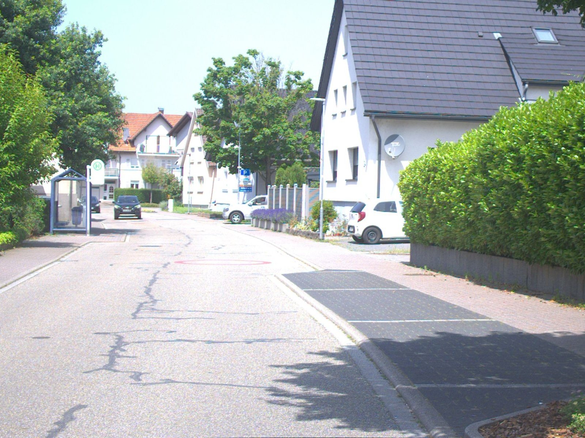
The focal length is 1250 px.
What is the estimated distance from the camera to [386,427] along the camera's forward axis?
339 inches

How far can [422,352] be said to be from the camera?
12572 millimetres

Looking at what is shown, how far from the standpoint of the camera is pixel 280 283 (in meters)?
23.2

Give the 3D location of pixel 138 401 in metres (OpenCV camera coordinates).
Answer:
(-1.18, 1.39, 9.62)

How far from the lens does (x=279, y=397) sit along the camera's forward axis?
32.3ft

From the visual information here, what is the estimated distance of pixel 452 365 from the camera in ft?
38.0

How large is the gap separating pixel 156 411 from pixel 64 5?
147 feet

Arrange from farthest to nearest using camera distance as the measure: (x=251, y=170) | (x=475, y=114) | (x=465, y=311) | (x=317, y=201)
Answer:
1. (x=251, y=170)
2. (x=317, y=201)
3. (x=475, y=114)
4. (x=465, y=311)

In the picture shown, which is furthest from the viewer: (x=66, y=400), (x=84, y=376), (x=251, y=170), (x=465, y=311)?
(x=251, y=170)

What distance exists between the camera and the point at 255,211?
2877 inches

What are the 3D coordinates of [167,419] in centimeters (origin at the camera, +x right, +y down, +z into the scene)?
(-89, 142, 895)

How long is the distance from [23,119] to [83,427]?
2760 cm

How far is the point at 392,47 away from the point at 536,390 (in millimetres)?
36137

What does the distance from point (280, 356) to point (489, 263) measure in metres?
12.1

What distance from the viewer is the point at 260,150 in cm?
7879

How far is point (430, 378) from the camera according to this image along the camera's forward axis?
10678 mm

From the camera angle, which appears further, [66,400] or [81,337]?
[81,337]

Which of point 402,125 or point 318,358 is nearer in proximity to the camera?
point 318,358

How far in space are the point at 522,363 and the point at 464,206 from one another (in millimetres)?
12749

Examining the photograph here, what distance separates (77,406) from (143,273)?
1689 cm

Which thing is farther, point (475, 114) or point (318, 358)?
point (475, 114)

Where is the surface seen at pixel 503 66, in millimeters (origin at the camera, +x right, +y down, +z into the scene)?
(7722, -5538, 45674)

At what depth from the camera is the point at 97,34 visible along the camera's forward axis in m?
52.5
